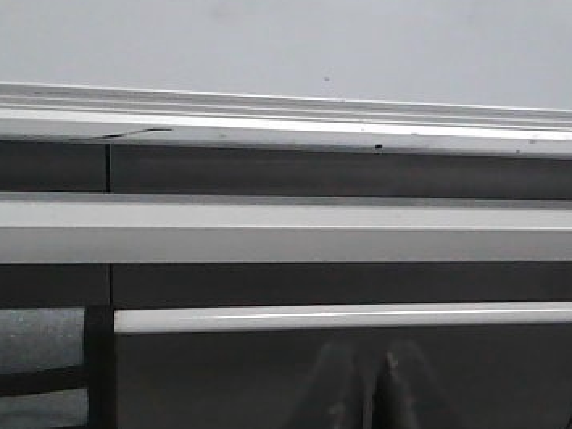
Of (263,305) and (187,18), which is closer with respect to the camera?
(187,18)

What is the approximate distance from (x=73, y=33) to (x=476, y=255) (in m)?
0.177

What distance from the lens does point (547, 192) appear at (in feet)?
1.059

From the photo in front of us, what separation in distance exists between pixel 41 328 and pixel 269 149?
0.405 feet

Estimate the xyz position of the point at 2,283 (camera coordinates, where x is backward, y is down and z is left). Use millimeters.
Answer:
(-322, 26, 107)

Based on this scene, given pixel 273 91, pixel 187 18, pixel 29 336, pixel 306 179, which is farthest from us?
pixel 29 336

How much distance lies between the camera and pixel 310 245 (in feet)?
1.034

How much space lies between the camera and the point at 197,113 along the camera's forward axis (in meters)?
0.276

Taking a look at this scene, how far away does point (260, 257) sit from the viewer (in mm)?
316

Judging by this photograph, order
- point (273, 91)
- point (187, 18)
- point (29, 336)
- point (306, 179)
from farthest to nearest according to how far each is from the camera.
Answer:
1. point (29, 336)
2. point (306, 179)
3. point (273, 91)
4. point (187, 18)

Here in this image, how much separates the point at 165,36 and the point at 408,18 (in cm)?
7.9

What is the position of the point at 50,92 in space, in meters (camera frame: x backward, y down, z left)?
(-0.267, -0.040, 0.076)

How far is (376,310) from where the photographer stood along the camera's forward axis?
35.3 cm

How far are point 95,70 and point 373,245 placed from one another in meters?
0.125

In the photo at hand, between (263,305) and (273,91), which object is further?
(263,305)

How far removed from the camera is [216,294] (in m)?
0.341

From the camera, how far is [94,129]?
27.2cm

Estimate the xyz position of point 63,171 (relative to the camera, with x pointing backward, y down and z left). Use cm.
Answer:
(-29.3, -1.5, 7.8)

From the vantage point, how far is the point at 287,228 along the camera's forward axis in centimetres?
30.6

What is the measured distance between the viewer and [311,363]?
38.0 centimetres

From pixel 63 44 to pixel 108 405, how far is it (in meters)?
0.182

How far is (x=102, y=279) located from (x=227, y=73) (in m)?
0.108

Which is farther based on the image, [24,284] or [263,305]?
[263,305]
